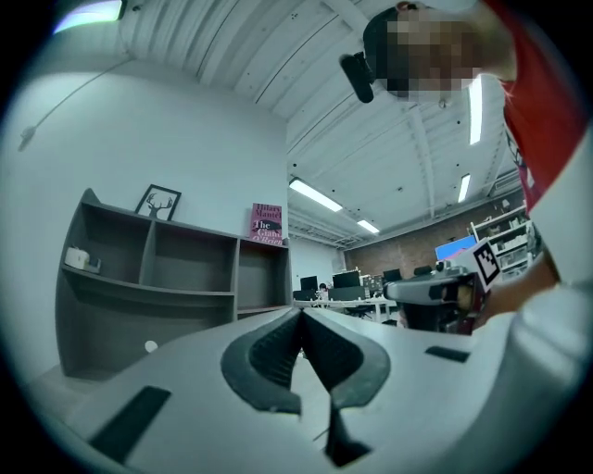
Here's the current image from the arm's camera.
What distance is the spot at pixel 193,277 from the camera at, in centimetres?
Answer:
46.3
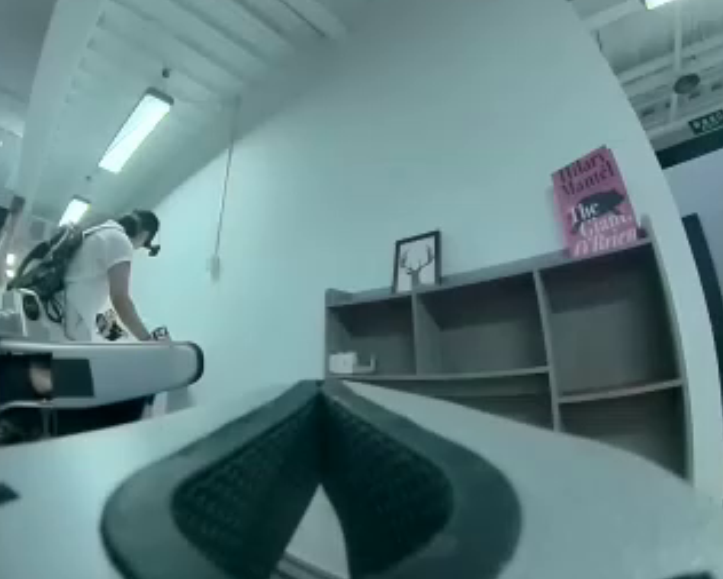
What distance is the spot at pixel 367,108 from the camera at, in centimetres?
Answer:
130.5
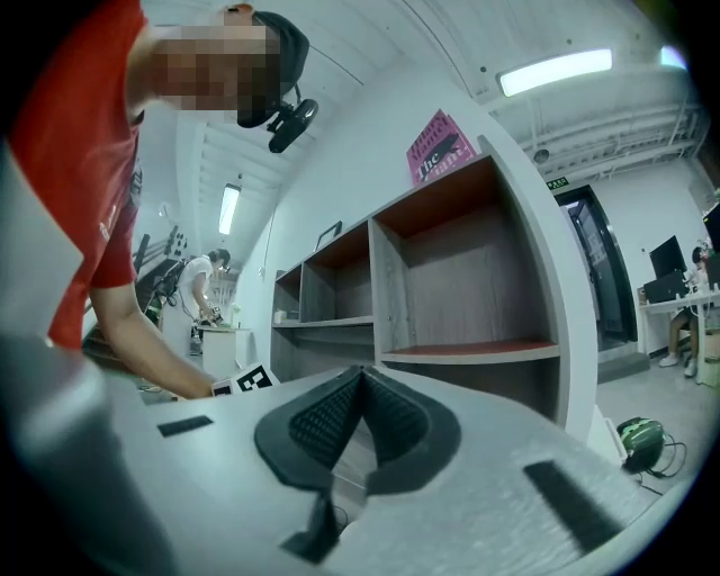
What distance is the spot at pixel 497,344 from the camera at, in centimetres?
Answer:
20.8
